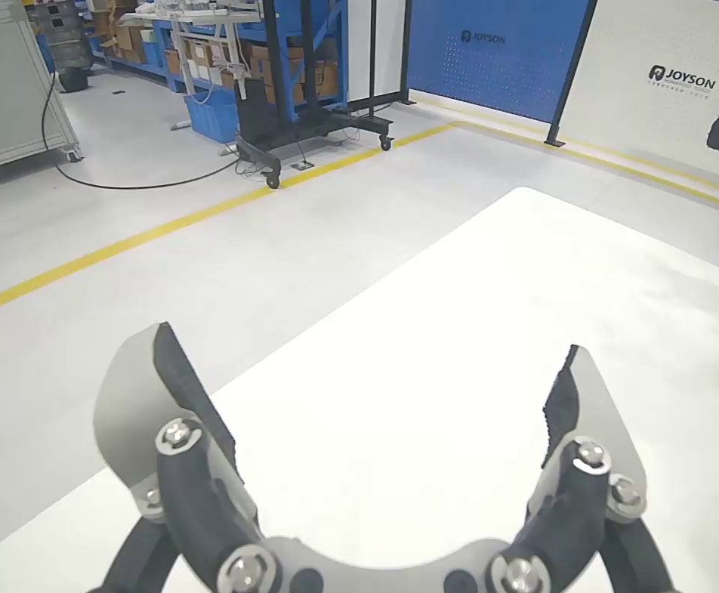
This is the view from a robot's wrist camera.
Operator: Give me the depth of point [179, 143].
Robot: 266.0 centimetres
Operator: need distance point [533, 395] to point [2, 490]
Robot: 125.5 centimetres
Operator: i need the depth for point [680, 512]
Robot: 28.4 centimetres
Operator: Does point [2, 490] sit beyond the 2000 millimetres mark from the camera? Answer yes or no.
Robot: no
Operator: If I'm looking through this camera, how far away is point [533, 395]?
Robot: 38.3 centimetres
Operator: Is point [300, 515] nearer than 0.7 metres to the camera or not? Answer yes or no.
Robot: yes
